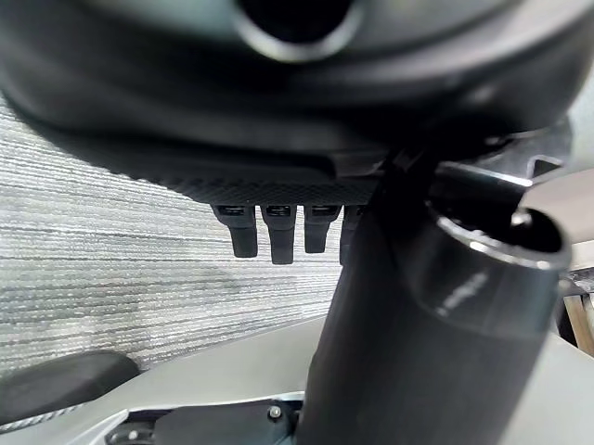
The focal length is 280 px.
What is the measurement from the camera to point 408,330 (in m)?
0.057

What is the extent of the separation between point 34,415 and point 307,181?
0.242 m

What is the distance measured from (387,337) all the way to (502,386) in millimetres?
26

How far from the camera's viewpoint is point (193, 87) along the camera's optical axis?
0.045m

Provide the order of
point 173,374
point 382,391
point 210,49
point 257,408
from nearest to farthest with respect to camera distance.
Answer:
point 210,49
point 382,391
point 257,408
point 173,374

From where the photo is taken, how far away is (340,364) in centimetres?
7.0

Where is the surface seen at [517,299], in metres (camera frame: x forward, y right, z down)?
(0.050, 0.037, 0.012)

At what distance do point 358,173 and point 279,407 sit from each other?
0.311ft

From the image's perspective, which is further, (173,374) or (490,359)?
(173,374)

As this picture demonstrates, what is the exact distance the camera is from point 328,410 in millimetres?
74

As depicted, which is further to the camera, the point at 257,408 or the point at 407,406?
the point at 257,408

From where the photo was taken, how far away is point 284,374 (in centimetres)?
13.5

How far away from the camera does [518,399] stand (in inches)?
2.59

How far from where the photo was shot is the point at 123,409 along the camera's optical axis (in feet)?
0.433

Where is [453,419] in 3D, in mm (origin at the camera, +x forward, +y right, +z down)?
(60, 31, 41)

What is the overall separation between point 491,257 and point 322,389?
0.178ft

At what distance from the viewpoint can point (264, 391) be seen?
123 mm

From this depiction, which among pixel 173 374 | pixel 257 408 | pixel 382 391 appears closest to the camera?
pixel 382 391

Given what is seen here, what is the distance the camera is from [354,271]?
6.9 cm

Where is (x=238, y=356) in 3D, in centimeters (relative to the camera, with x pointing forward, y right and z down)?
(16.1, -4.1, 7.2)

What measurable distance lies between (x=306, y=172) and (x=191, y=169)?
1.02 inches

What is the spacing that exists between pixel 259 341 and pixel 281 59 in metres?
0.178
